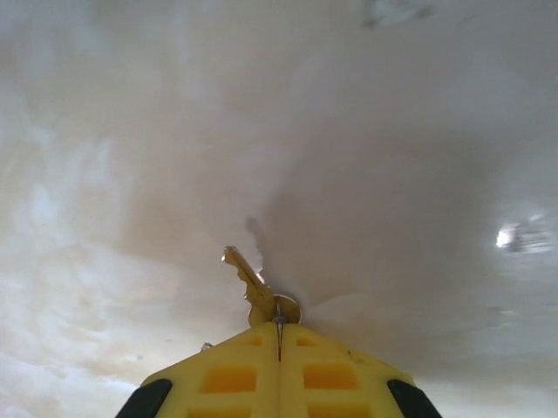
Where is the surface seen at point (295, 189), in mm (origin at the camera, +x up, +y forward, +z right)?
(6, 81, 4)

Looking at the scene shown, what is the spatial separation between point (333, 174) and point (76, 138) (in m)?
0.072

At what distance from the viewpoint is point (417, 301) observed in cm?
8.2

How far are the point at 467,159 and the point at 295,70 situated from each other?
40mm

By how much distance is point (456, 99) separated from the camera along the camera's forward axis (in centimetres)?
6.6

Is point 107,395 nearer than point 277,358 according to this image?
No

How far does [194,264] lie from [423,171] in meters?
0.064

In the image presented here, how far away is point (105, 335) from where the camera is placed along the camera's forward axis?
11.8 centimetres

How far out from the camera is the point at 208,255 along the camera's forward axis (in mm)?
95

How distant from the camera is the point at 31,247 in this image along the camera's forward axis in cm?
11.4

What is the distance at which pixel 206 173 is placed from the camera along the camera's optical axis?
0.284ft

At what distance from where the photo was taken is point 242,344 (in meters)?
0.078

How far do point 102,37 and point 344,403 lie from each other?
9.6 cm

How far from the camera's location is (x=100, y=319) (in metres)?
0.116

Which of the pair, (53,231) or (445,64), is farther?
(53,231)

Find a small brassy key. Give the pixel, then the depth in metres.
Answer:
(248, 280), 0.093 metres

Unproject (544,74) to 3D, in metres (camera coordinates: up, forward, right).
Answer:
(0.025, 0.061, 0.047)

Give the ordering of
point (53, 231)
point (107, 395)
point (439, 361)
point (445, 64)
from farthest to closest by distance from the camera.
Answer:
point (107, 395) > point (53, 231) > point (439, 361) > point (445, 64)
